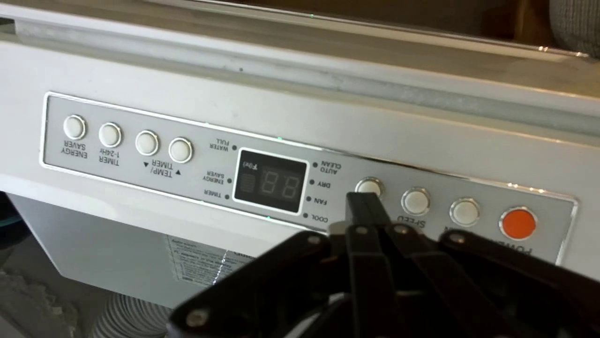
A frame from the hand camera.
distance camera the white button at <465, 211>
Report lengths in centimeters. Its depth is about 18.4 cm.
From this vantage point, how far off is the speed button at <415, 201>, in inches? I'd say 7.4 in.
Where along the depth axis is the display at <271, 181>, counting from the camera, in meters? 0.202 m from the camera.
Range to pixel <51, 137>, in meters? Estimated at 0.224 m.
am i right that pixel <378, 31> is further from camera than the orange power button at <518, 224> Yes.
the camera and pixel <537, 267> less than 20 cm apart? Yes.
